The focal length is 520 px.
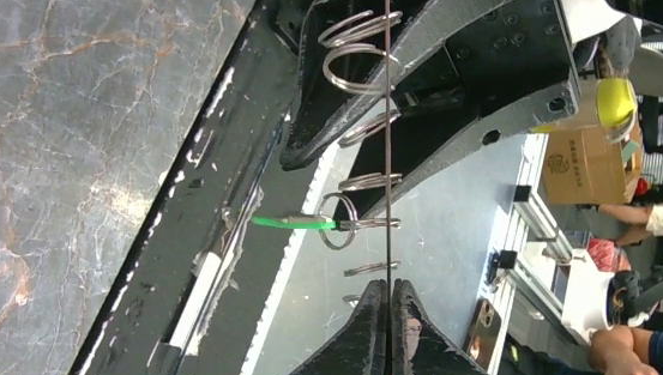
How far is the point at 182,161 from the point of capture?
1.242 ft

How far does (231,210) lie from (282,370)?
14.4 cm

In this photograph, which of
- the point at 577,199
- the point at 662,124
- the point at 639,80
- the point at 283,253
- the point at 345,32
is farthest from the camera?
the point at 662,124

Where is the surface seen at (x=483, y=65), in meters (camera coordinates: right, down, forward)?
(0.070, -0.056, 0.234)

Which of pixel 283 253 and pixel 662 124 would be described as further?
pixel 662 124

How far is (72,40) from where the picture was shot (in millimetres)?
328

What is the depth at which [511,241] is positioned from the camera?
77.7cm

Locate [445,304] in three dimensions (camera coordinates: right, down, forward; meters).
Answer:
(0.143, 0.148, 0.632)

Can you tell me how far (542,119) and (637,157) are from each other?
3116 mm

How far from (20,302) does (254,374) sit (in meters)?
0.178

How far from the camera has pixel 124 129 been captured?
349mm

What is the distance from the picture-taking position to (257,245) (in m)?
0.419

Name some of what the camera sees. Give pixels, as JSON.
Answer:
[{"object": "green key", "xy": [295, 222]}, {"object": "keyring", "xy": [365, 133]}]

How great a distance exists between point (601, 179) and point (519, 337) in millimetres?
2334

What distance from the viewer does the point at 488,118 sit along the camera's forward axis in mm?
225

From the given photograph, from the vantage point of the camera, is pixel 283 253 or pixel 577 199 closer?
pixel 283 253

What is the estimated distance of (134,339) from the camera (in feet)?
1.145

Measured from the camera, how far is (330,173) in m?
0.484
